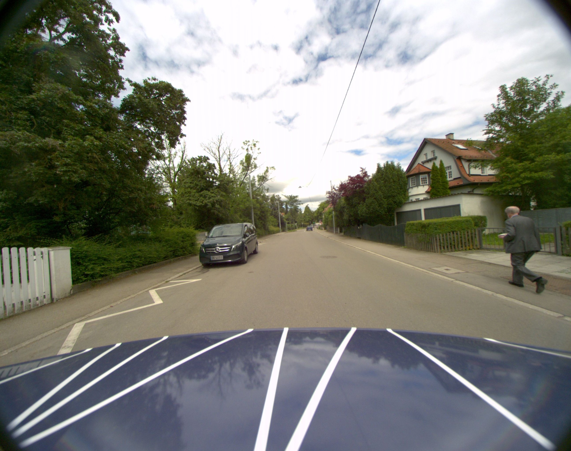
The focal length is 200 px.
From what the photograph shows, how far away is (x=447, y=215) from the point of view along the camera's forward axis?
13.0 m

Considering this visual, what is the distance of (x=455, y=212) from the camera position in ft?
40.8

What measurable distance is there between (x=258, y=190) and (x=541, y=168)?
2681cm

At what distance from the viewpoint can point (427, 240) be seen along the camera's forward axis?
8.78 meters

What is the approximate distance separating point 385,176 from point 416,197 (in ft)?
35.3

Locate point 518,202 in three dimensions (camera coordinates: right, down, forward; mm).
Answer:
(14826, -1644, 12853)

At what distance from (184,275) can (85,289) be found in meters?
2.67

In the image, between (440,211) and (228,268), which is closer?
(228,268)

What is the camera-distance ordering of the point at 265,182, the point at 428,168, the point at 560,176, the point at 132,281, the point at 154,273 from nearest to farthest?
the point at 132,281
the point at 154,273
the point at 560,176
the point at 428,168
the point at 265,182

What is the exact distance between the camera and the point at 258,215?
35902mm

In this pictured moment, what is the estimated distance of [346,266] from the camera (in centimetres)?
780

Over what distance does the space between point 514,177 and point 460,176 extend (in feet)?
35.1

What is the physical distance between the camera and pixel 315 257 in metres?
9.90

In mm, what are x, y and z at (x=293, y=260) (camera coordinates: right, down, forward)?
(344, 1558, 9466)

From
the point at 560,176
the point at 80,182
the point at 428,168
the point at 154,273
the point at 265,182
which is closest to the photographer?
the point at 80,182

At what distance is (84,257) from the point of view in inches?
230

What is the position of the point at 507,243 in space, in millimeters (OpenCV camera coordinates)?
(4633, 338, 4216)

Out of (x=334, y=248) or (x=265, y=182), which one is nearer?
(x=334, y=248)

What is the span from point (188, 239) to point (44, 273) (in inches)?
261

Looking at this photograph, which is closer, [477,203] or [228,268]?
[228,268]

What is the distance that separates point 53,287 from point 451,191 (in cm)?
2834

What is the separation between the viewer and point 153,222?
1088 centimetres

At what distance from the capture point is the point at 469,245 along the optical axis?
812 cm
